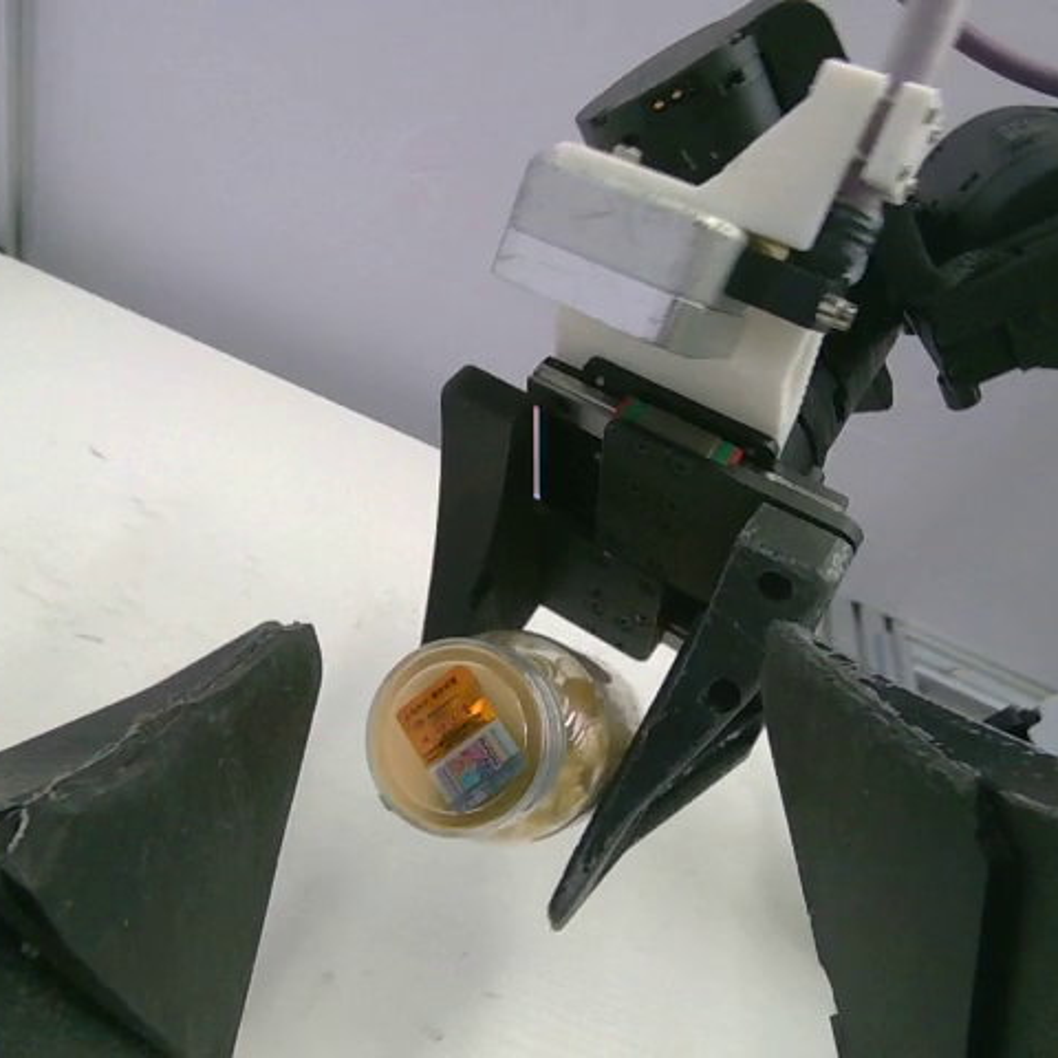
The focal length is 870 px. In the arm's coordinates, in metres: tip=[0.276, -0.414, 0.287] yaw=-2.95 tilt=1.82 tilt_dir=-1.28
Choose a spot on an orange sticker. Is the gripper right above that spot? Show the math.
Orange sticker: at (452, 710)
Going straight down, the gripper lands at: (470, 772)
Offset right in the image ≈ -0.006 m
Offset up in the image ≈ 0.009 m
Image right, in the arm's axes = (cos(yaw), sin(yaw)) = (cos(-2.95), sin(-2.95)) = (-0.982, -0.190)
Image up, in the arm's axes = (-sin(yaw), cos(yaw)) = (0.190, -0.982)
Move = offset right × image right + offset up × image up = -0.006 × (-0.982, -0.190) + 0.009 × (0.190, -0.982) = (0.008, -0.008) m
Target = tip + move = (0.276, -0.414) + (0.008, -0.008) = (0.284, -0.422) m
Length of the move = √(0.008² + (-0.008)²) = 0.011 m
Lined up (within 0.02 m)? 0.011 < 0.02, so yes
